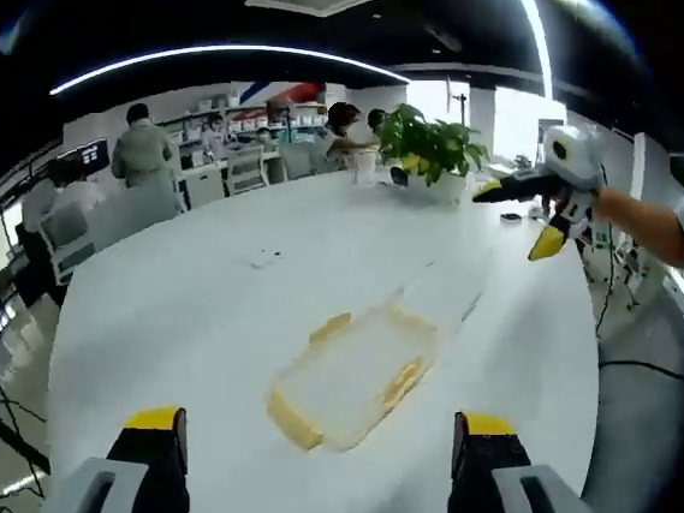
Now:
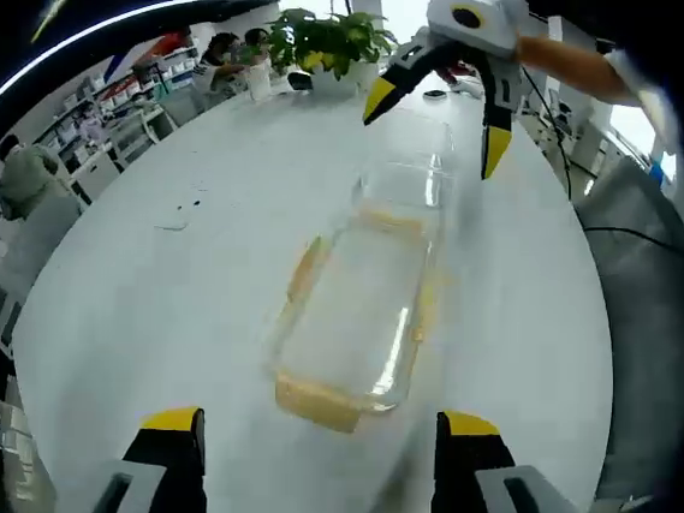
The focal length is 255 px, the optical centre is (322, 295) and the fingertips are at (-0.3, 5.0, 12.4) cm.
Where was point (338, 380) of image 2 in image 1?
[316, 412]
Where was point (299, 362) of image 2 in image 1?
[294, 389]
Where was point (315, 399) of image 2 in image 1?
[293, 417]
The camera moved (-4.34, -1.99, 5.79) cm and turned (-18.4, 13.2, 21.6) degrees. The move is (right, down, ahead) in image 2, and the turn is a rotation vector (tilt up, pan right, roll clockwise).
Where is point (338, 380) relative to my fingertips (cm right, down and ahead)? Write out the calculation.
In image 1: (316, 412)
Lens distortion: small
With the camera's turn undone = (316, 412) rotated by (18.4, -13.2, -21.6) degrees = (286, 330)
Shift in x = 286 − 338 = -52 px
Pixels from centre = 286 − 322 = -36 px
Depth = (focal length × move right − pixels from centre × move ahead) / shift = (255 × (-4.34) − (-36) × 5.79) / (-52) = (-1106.7 − (-208.44)) / (-52) = -898.26 / (-52) = 17.3 cm
Right of the camera ≈ 1.1 cm
Down from the camera ≈ 6.0 cm
From the fingertips = (right, down, depth) − fingertips = (1.1, 6.0, 17.3) − (-0.3, 5.0, 12.4) = (1.4, 1.0, 4.9) cm
Between the fingers? no
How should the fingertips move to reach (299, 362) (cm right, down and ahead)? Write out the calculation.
In image 1: (294, 389)
Lens distortion: small
With the camera's turn undone = (294, 389) rotated by (18.4, -13.2, -21.6) degrees = (258, 321)
Shift in x = 258 − 299 = -41 px
Pixels from centre = 258 − 322 = -64 px
Depth = (focal length × move right − pixels from centre × move ahead) / shift = (255 × (-4.34) − (-64) × 5.79) / (-41) = (-1106.7 − (-370.56)) / (-41) = -736.14 / (-41) = 18.0 cm
Right of the camera = (x − centre x) × depth / focal length = (299 − 322) × 18.0 / 255 = -1.6 cm
Down from the camera = (y − centre y) × depth / focal length = (362 − 295) × 18.0 / 255 = 4.7 cm
From the fingertips = (right, down, depth) − fingertips = (-1.6, 4.7, 18.0) − (-0.3, 5.0, 12.4) = (-1.3, -0.3, 5.6) cm
Between the fingers? no
